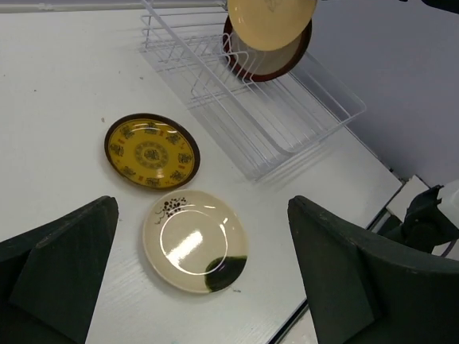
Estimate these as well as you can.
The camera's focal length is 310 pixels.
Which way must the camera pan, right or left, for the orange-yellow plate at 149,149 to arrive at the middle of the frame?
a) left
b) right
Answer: a
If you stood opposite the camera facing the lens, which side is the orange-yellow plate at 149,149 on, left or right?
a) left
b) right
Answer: b
